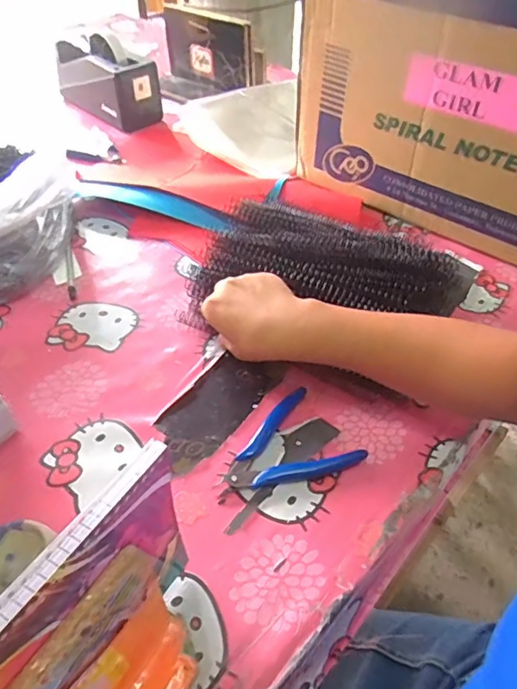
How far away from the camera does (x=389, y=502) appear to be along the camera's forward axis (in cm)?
40.5

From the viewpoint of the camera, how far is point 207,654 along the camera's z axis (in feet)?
1.09

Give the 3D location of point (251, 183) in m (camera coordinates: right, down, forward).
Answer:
(-0.008, -0.208, 0.691)

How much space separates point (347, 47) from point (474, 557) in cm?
112.5

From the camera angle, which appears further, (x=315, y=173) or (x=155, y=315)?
(x=315, y=173)

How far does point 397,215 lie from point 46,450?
19.56 inches

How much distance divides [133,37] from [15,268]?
90.2cm

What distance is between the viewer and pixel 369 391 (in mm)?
484

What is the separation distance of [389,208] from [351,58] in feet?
0.59

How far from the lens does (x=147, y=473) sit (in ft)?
0.85

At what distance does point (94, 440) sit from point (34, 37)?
182.0 centimetres

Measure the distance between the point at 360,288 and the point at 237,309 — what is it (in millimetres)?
133

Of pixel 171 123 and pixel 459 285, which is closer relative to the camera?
pixel 459 285

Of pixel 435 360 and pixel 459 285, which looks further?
pixel 459 285

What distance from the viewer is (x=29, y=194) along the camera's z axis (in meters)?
0.57

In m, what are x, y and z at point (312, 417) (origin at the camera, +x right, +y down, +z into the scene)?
(0.048, 0.065, 0.464)

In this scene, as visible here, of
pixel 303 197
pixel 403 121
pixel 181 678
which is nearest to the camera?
pixel 181 678

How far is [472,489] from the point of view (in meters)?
1.38

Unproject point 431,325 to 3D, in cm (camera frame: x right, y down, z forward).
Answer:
(13.8, -1.5, 41.4)

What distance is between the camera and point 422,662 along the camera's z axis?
1.456ft

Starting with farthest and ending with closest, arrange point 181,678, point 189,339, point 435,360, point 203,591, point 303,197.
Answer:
point 303,197 > point 189,339 > point 435,360 > point 203,591 > point 181,678

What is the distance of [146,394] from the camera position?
487 millimetres

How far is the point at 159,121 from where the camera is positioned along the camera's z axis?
2.899ft
